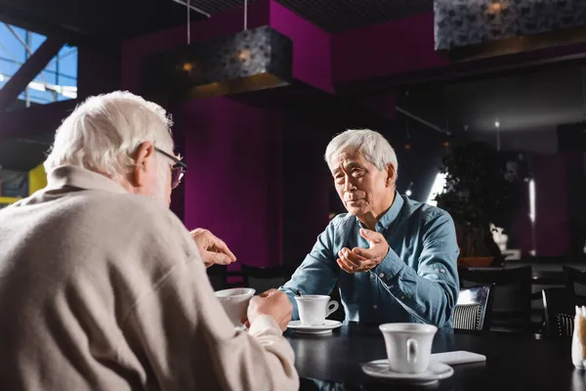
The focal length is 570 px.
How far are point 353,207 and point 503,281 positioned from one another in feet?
6.15

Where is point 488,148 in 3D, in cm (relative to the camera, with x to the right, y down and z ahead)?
(199, -48, 584)

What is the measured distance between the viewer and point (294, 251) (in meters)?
6.24

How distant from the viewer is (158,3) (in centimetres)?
564

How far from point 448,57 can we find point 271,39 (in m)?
1.11

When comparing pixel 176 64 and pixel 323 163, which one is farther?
pixel 323 163

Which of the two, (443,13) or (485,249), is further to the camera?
(485,249)

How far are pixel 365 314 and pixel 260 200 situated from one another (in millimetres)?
3838

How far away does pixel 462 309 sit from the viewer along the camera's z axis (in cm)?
218

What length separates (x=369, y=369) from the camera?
123 cm

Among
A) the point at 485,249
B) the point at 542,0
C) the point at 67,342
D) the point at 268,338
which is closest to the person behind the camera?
the point at 67,342

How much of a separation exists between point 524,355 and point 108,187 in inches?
41.7

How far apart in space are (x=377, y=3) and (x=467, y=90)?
1571 mm

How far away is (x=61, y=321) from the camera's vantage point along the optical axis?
35.0 inches

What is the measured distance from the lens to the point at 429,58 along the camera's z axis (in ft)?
16.3

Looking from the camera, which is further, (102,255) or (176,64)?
(176,64)

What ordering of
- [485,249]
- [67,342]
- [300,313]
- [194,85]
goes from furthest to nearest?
[485,249]
[194,85]
[300,313]
[67,342]

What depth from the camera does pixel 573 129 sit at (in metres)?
6.00

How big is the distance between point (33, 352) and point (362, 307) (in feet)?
4.84

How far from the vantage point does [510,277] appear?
3674mm

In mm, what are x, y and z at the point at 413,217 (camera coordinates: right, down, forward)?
(468, 85, 2225)

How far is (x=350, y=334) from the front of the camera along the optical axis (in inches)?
68.2

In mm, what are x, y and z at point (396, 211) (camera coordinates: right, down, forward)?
(408, 64, 2270)
